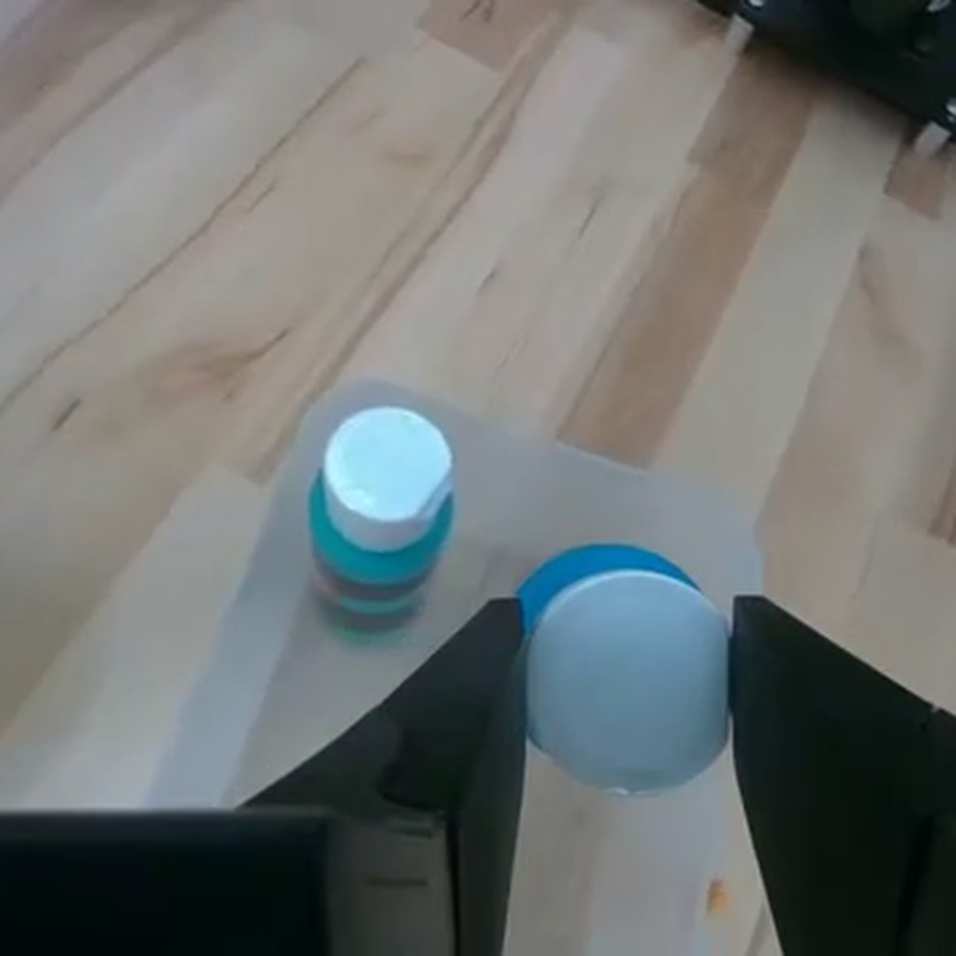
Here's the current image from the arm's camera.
Q: How far should the jaws open to grab the white cap at [389, 455]? Roughly is fine.
A: 1 inch
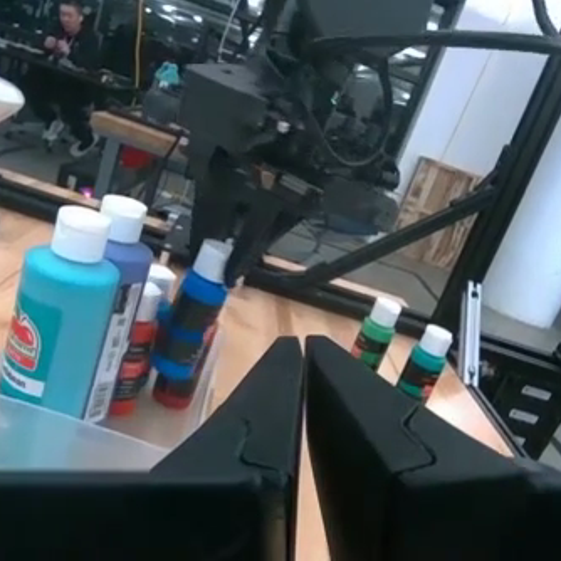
Q: How far should the jaws open to grab the teal bottle at [68, 286]? Roughly is fine.
A: 2 inches
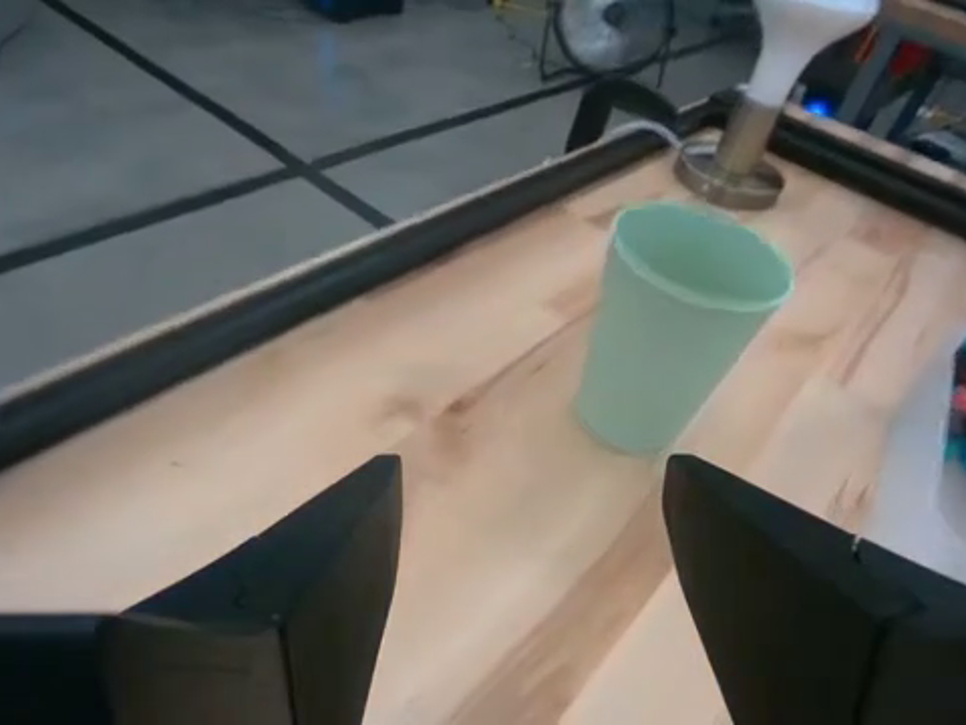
Q: How far should the jaws open to grab the pale green cup?
(A) 4 inches
(B) 6 inches
(C) 2 inches
(D) 3 inches
A: (D) 3 inches
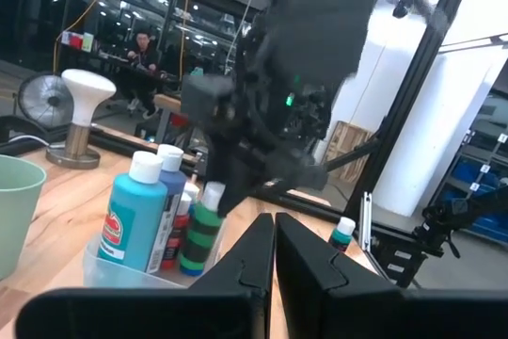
Q: How far should the jaws open to grab the bottle at [138, 196]?
(A) 4 inches
(B) 2 inches
(C) 3 inches
(D) 6 inches
A: (B) 2 inches
